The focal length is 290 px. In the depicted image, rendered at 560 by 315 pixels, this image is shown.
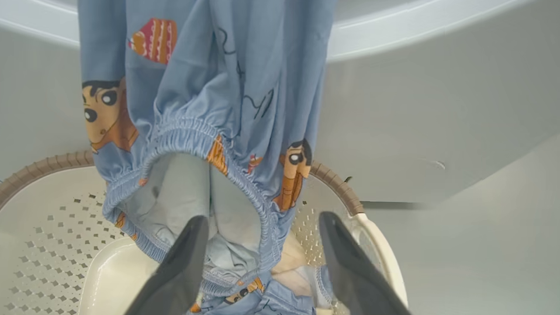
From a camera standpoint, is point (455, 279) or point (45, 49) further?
point (455, 279)

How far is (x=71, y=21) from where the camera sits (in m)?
0.146

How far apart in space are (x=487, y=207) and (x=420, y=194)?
0.629ft

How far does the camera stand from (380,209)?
40.4cm

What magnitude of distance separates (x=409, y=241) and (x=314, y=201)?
0.704 ft

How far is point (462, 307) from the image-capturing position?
35.4 cm

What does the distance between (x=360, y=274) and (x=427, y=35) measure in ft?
0.462

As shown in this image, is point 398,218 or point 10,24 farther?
point 398,218

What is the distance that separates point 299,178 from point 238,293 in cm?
12.4

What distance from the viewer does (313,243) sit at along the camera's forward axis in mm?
263

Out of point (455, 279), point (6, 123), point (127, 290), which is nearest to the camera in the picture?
point (6, 123)

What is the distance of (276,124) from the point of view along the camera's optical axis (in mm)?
143

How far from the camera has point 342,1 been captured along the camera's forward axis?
158 mm

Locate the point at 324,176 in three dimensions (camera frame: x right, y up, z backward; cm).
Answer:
(3.5, -1.6, -23.6)

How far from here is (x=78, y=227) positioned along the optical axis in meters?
0.236

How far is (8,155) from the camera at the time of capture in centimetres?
21.9

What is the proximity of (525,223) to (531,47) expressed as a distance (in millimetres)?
407

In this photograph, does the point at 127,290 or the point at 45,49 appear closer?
the point at 45,49

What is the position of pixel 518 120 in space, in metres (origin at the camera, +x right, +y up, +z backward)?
(0.175, 0.027, -0.223)

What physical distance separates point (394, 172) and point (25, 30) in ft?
0.955

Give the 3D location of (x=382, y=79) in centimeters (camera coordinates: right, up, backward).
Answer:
(6.0, 4.5, -17.8)

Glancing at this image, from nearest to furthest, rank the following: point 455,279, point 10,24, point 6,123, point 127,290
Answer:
point 10,24 → point 6,123 → point 127,290 → point 455,279

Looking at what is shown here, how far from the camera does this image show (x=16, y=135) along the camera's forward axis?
20.0 centimetres
